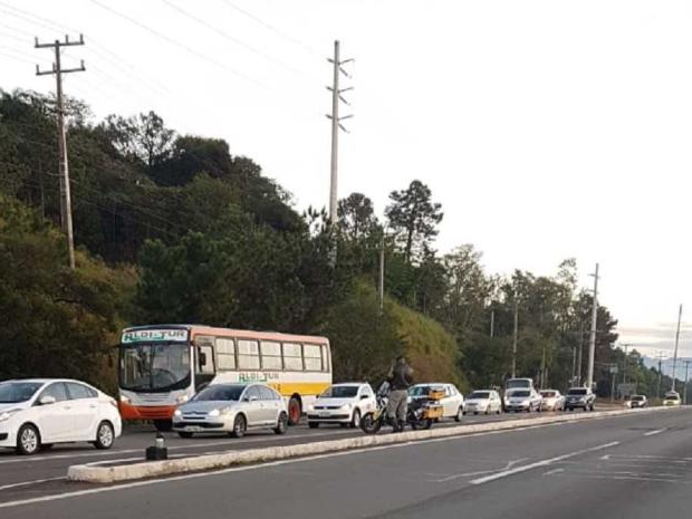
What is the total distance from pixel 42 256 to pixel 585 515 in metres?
24.0

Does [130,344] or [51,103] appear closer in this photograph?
[130,344]

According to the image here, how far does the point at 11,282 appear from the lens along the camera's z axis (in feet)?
103

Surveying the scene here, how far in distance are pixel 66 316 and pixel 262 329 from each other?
13.3 m

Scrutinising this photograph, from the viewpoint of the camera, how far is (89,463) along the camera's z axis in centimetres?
1792

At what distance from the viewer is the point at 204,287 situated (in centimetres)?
3987

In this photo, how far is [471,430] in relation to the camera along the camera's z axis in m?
30.1

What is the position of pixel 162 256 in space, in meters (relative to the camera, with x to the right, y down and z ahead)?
(-7.23, -0.13, 39.30)

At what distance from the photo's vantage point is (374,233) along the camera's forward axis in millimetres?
51783

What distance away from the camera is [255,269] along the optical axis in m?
45.2

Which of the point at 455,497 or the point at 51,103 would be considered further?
the point at 51,103

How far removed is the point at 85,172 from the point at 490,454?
50119 mm

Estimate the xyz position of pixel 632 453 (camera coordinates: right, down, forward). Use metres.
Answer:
(6.78, 4.60, 23.63)

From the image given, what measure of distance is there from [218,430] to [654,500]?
45.4 feet

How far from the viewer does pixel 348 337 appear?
52.2 metres

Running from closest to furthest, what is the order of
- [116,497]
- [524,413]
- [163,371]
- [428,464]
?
[116,497]
[428,464]
[163,371]
[524,413]

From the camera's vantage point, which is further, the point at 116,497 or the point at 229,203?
the point at 229,203

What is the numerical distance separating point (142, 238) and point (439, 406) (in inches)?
1643

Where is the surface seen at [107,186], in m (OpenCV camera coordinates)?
(-16.87, -5.14, 70.61)

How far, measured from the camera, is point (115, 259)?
69.2m

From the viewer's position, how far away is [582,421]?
42699mm

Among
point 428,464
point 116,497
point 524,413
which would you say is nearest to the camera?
point 116,497

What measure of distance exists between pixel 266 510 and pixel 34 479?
4736 millimetres
